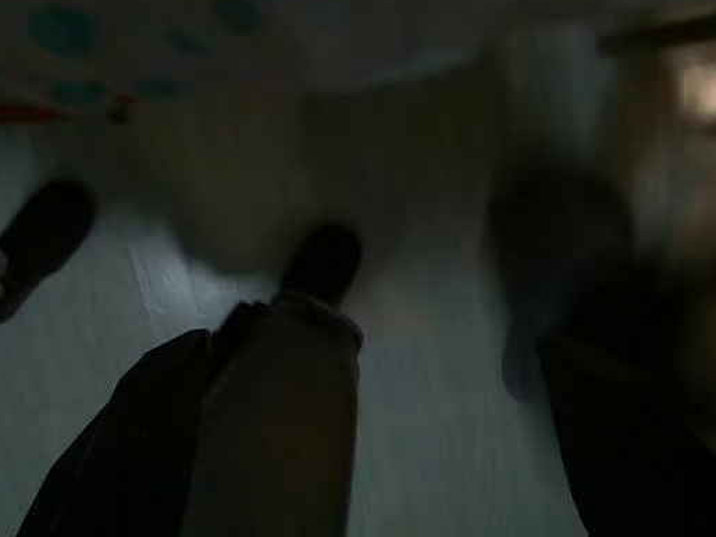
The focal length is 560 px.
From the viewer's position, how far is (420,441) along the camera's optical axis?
2.173 feet

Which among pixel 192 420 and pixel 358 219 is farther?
pixel 358 219

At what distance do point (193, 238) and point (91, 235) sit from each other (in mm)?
109

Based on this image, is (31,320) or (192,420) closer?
(192,420)

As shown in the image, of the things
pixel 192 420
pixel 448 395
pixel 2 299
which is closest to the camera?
pixel 192 420

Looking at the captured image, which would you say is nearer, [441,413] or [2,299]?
[2,299]

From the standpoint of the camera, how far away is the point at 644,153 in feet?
1.96

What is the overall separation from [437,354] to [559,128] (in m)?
0.27

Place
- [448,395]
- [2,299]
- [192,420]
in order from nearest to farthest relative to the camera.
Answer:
[192,420]
[2,299]
[448,395]

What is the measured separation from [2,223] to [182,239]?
18.8cm

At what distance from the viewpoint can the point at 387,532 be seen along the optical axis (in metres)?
0.69

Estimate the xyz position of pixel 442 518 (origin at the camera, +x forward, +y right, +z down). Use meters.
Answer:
(0.694, 0.104, 0.307)

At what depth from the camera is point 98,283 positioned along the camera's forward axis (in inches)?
23.33

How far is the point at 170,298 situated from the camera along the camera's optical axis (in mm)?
604

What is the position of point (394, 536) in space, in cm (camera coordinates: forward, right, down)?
(69.4, 4.4, 33.0)

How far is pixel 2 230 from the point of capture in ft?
1.87

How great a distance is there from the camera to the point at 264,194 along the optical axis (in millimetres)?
572

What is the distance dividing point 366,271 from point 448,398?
0.584ft

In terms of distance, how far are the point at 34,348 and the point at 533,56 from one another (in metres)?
0.61

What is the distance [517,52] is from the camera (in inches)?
21.82

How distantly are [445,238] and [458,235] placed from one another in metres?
0.01

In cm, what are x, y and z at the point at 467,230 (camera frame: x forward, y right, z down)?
(60.1, 11.5, -4.0)

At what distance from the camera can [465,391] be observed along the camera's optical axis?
0.65 metres
